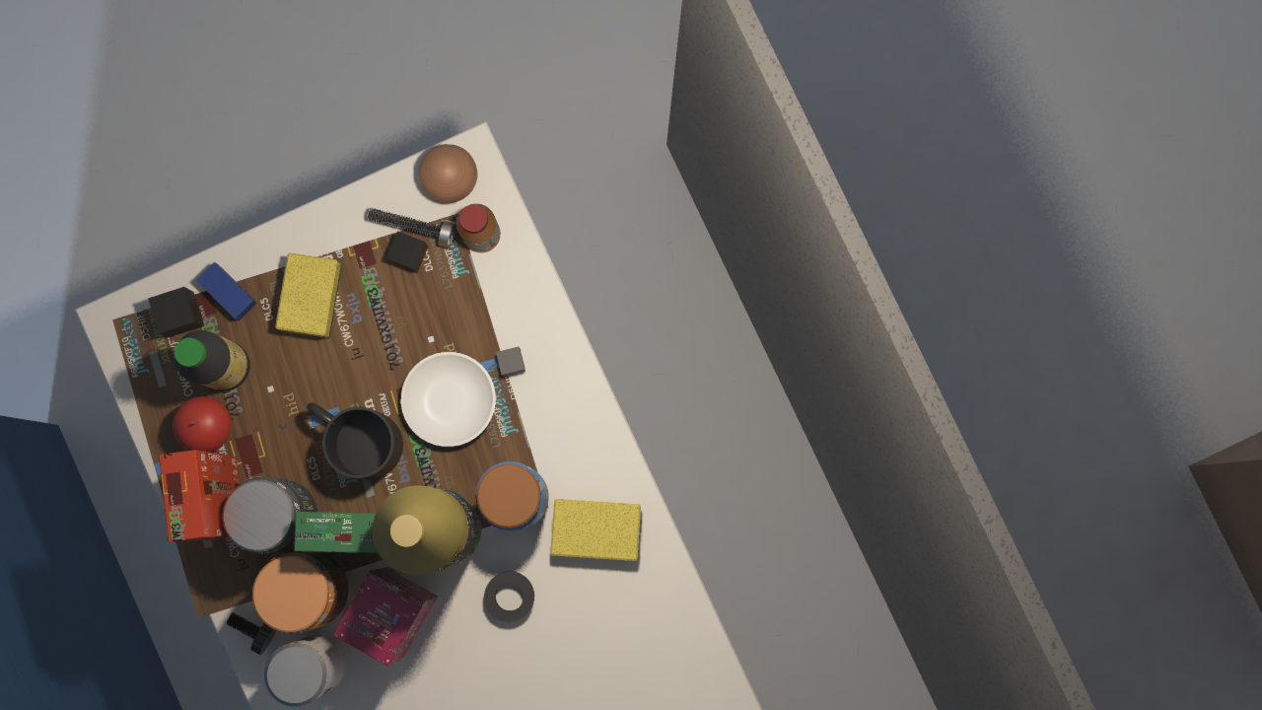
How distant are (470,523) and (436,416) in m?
0.179

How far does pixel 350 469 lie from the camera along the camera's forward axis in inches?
73.67

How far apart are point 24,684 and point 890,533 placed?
1074mm

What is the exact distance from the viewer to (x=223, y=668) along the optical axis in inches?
97.51

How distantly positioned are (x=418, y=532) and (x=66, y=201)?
4.124ft

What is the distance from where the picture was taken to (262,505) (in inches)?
68.71

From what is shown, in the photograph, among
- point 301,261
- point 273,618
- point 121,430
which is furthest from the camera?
point 121,430

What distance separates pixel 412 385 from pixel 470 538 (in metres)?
0.213

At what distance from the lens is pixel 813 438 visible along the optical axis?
243.8 centimetres

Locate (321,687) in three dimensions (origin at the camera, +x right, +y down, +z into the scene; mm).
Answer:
(-324, 349, 1734)

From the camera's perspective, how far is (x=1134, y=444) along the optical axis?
2.514 metres

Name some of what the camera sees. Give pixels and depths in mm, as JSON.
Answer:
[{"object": "box", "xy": [385, 615], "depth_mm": 1735}]

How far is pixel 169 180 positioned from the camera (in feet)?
8.363

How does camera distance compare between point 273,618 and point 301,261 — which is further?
point 301,261

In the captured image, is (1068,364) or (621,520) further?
(1068,364)

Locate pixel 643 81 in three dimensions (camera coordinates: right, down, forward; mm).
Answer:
(19, -424, 2567)

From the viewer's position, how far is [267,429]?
187.9cm

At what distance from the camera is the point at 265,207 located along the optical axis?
2545 millimetres
